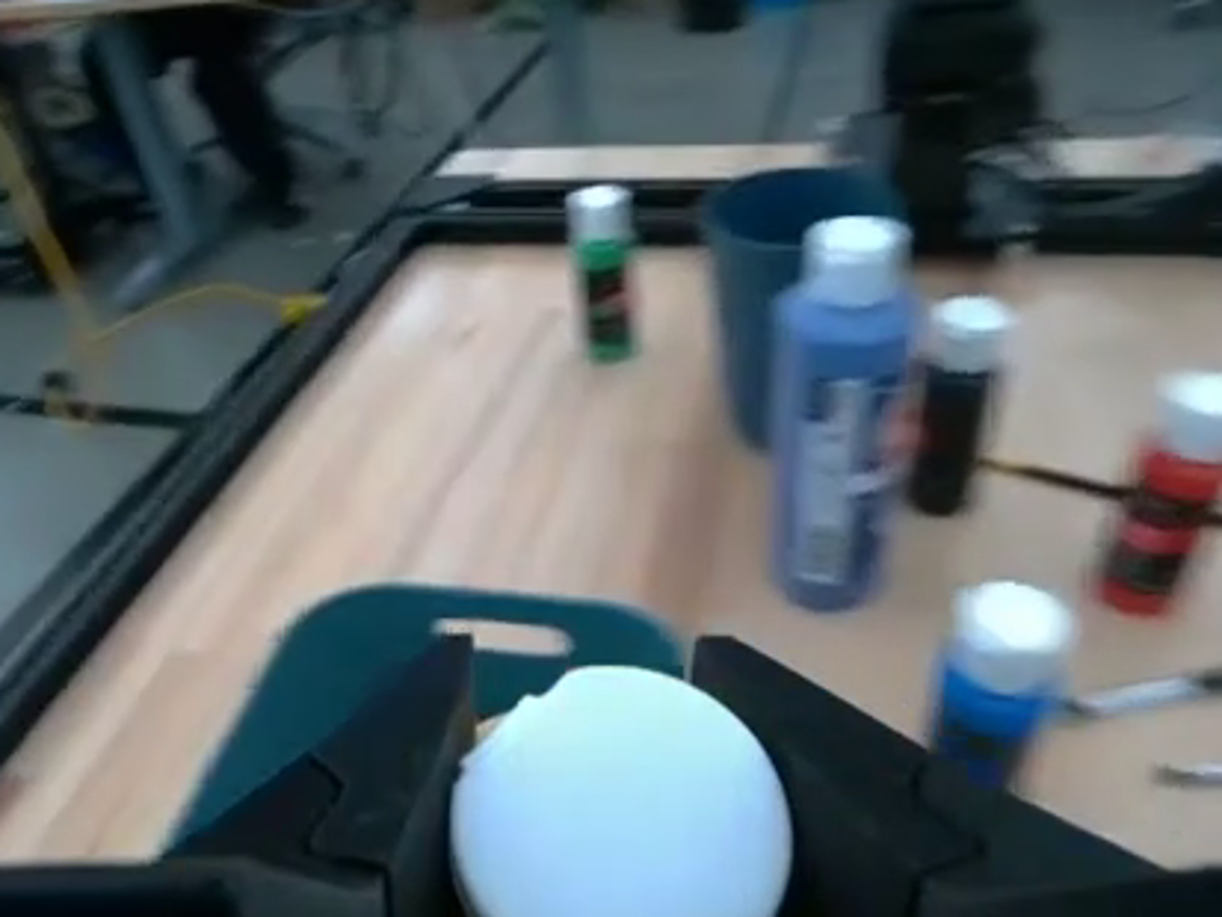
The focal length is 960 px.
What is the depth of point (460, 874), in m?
0.072
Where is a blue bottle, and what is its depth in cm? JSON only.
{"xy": [844, 317], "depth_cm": 33.0}
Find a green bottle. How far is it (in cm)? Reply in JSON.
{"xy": [596, 202], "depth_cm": 52.7}
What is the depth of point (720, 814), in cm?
7.3
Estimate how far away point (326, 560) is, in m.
0.485
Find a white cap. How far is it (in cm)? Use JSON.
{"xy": [1016, 631], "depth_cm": 27.0}
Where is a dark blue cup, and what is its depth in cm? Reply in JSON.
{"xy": [767, 205], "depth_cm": 46.5}
